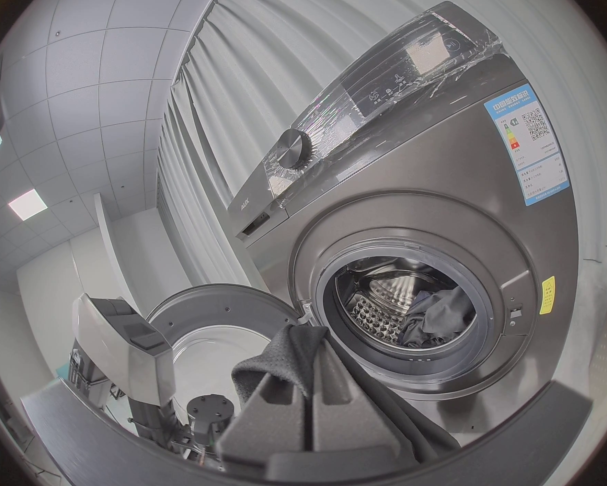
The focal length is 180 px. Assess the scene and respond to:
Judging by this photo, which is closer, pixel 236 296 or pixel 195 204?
pixel 236 296

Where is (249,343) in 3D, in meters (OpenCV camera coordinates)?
(-0.111, 0.210, 0.333)

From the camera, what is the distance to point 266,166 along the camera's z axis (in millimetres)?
309

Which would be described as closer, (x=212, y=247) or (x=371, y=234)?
(x=371, y=234)

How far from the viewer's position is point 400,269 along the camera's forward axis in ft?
1.745

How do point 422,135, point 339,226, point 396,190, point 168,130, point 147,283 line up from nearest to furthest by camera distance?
1. point 422,135
2. point 396,190
3. point 339,226
4. point 168,130
5. point 147,283

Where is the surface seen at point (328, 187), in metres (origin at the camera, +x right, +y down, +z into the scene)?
(0.035, -0.079, 0.245)

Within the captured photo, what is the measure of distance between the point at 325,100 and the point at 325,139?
0.185ft

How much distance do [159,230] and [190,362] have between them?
4.267 metres

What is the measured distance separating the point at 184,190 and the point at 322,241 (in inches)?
76.23

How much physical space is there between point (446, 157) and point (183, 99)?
218.6 cm

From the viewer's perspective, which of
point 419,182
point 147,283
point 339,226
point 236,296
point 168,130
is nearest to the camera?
point 419,182

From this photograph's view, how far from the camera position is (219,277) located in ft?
5.967

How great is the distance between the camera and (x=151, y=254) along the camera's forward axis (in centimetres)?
307.9

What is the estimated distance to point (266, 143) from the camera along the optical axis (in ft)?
3.158

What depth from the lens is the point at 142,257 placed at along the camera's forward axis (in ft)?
9.652

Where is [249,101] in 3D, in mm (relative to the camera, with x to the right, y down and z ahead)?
(-338, -888, 909)

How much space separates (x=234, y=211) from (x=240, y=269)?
1052 millimetres

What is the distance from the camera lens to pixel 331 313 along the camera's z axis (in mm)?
390

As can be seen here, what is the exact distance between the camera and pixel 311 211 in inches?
11.10

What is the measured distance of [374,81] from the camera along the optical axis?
14.9 centimetres

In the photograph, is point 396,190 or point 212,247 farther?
point 212,247

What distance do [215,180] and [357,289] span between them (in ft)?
4.226
